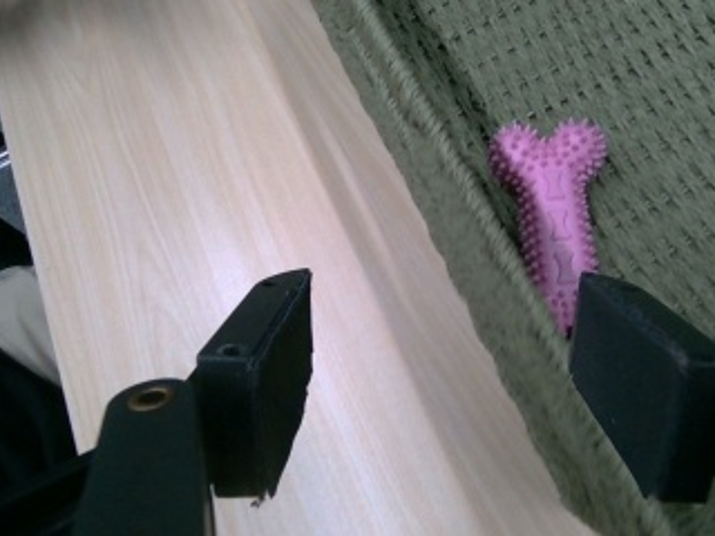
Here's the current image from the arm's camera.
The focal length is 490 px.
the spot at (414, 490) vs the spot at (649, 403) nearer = The spot at (649, 403)
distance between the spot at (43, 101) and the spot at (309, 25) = 0.202 meters
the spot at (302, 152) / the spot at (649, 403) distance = 0.259 meters
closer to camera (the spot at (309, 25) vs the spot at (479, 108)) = The spot at (479, 108)
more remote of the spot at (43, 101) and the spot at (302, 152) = The spot at (43, 101)
